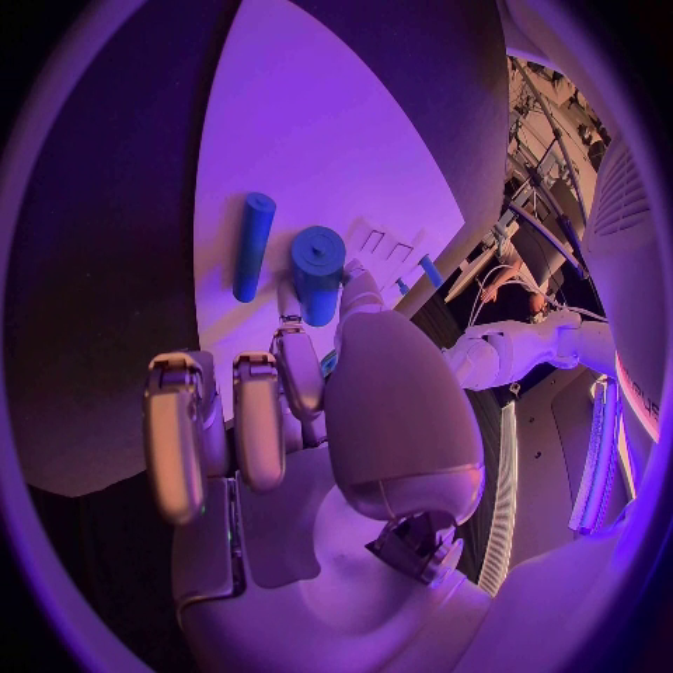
the longer blue rod located at (x=253, y=246) distance from lens:
8 cm.
sensor-to-pixel (x=476, y=167) distance:
16 cm.
range the longer blue rod located at (x=253, y=246) to pixel (x=478, y=166):
28 cm.
pixel (x=382, y=185) depth:
12 cm.
